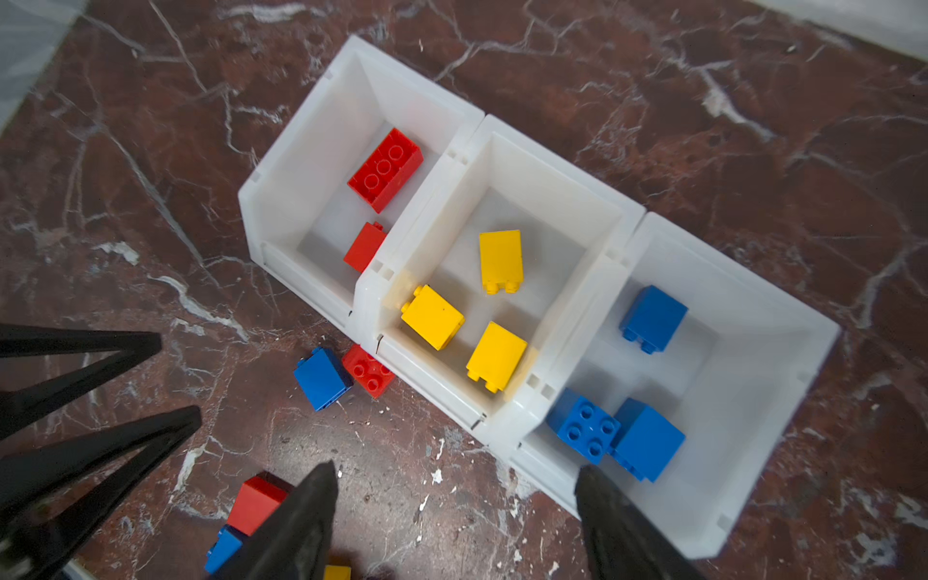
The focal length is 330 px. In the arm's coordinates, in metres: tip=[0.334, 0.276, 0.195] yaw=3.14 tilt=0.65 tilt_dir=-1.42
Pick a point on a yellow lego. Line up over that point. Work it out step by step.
Yellow lego: pixel (430, 315)
Spot straight below the gripper: (472, 404)
Error right in the picture ≈ -0.032 m
Error up in the picture ≈ 0.061 m
Picture right, in the arm's axes = (cos(yaw), sin(yaw)) = (cos(3.14), sin(3.14)) = (-1.000, 0.002)
Picture up, in the arm's axes = (-sin(yaw), cos(yaw)) = (-0.002, -1.000)
Move = error right × picture right + error up × picture up = -0.032 × (-1.000, 0.002) + 0.061 × (-0.002, -1.000) = (0.032, -0.061) m
Goal = tip + move = (0.334, 0.276) + (0.032, -0.061) = (0.366, 0.215) m
Distance to move = √(0.032² + (-0.061)²) = 0.069 m
Lined up to begin with (within 0.02 m)? 0.069 ≥ 0.02, so no
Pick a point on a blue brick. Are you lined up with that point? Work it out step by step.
Blue brick: pixel (655, 315)
Spot straight below the gripper: (472, 404)
Error right in the picture ≈ 0.141 m
Error up in the picture ≈ 0.060 m
Picture right, in the arm's axes = (cos(yaw), sin(yaw)) = (cos(3.14), sin(3.14)) = (-1.000, 0.002)
Picture up, in the arm's axes = (-sin(yaw), cos(yaw)) = (-0.002, -1.000)
Move = error right × picture right + error up × picture up = 0.141 × (-1.000, 0.002) + 0.060 × (-0.002, -1.000) = (-0.141, -0.060) m
Goal = tip + move = (0.334, 0.276) + (-0.141, -0.060) = (0.193, 0.216) m
Distance to move = √((-0.141)² + (-0.060)²) = 0.153 m
Lined up (within 0.02 m)? 0.153 ≥ 0.02, so no
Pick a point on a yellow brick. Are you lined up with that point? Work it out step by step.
Yellow brick: pixel (500, 347)
Spot straight below the gripper: (472, 404)
Error right in the picture ≈ 0.022 m
Error up in the picture ≈ 0.038 m
Picture right, in the arm's axes = (cos(yaw), sin(yaw)) = (cos(3.14), sin(3.14)) = (-1.000, 0.002)
Picture up, in the arm's axes = (-sin(yaw), cos(yaw)) = (-0.002, -1.000)
Move = error right × picture right + error up × picture up = 0.022 × (-1.000, 0.002) + 0.038 × (-0.002, -1.000) = (-0.022, -0.038) m
Goal = tip + move = (0.334, 0.276) + (-0.022, -0.038) = (0.312, 0.238) m
Distance to move = √((-0.022)² + (-0.038)²) = 0.044 m
Lined up (within 0.02 m)? 0.044 ≥ 0.02, so no
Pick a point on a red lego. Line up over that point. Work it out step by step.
Red lego: pixel (394, 160)
Spot straight below the gripper: (472, 404)
Error right in the picture ≈ -0.065 m
Error up in the picture ≈ 0.190 m
Picture right, in the arm's axes = (cos(yaw), sin(yaw)) = (cos(3.14), sin(3.14)) = (-1.000, 0.002)
Picture up, in the arm's axes = (-sin(yaw), cos(yaw)) = (-0.002, -1.000)
Move = error right × picture right + error up × picture up = -0.065 × (-1.000, 0.002) + 0.190 × (-0.002, -1.000) = (0.065, -0.190) m
Goal = tip + move = (0.334, 0.276) + (0.065, -0.190) = (0.399, 0.086) m
Distance to move = √(0.065² + (-0.190)²) = 0.201 m
Lined up to begin with (within 0.02 m)? 0.201 ≥ 0.02, so no
